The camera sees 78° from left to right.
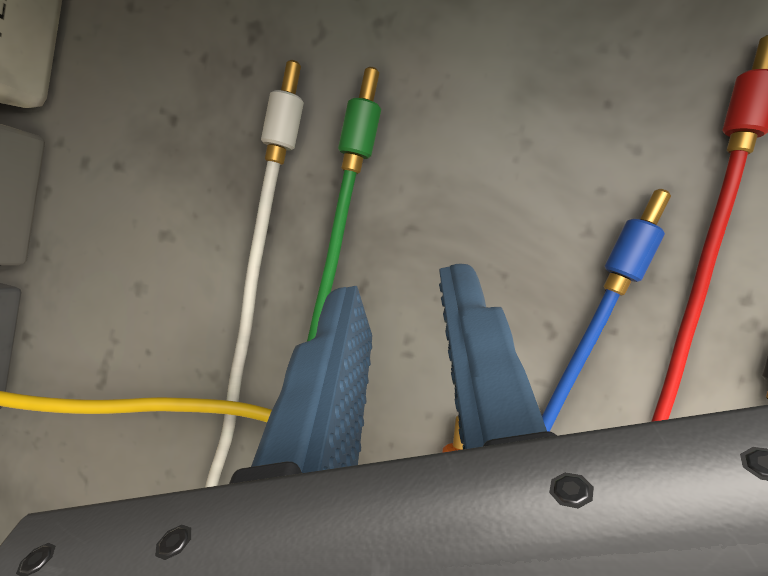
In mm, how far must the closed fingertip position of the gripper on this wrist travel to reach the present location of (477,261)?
85

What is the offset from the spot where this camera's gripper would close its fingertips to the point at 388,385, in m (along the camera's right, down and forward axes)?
(-0.004, 0.043, 0.083)

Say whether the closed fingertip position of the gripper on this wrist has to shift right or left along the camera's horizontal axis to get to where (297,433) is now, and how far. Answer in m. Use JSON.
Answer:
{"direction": "left", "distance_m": 0.023}

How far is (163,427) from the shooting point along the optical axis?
0.25 m

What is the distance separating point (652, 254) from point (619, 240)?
14mm

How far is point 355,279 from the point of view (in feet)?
0.77

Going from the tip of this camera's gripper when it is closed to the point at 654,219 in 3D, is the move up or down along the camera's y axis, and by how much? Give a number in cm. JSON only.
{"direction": "up", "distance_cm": 3.4}

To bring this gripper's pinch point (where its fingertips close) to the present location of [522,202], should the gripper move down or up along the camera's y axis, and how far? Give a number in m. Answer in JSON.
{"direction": "up", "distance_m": 0.045}

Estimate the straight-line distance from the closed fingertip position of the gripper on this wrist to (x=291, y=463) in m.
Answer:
0.08

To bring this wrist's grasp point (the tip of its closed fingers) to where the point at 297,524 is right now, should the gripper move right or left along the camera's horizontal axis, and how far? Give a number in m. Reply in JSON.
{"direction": "left", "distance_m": 0.017}

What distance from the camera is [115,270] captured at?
25.3 cm

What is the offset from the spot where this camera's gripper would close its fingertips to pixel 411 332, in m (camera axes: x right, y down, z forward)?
(0.007, 0.017, 0.080)

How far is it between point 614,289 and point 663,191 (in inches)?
1.81

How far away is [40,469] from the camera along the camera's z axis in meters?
0.27

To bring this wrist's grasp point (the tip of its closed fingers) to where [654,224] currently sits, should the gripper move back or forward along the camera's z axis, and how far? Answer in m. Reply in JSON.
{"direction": "forward", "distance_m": 0.048}

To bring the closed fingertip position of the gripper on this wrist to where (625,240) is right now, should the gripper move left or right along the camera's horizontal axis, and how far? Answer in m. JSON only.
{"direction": "right", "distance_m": 0.097}

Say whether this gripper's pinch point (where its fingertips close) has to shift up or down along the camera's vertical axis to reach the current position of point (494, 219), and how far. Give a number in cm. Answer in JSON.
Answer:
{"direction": "up", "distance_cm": 3.7}

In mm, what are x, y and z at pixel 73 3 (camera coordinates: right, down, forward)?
(-162, -148, 249)

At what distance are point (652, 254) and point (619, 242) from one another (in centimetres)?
1.4

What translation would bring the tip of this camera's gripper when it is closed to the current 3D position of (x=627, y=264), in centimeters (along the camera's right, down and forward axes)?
(9.7, -1.5, 5.0)
